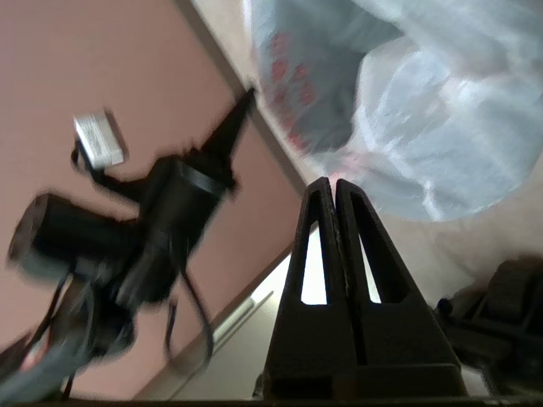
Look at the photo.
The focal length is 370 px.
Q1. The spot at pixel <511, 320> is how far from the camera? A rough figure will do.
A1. 51 centimeters

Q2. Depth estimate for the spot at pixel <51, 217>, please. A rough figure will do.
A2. 29 centimeters

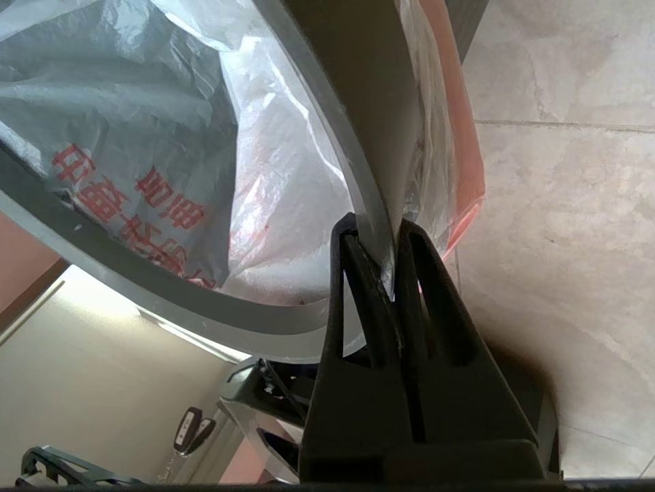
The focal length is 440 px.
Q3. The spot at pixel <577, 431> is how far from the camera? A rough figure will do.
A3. 71 centimeters

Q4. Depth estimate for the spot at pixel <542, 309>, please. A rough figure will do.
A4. 55 centimeters

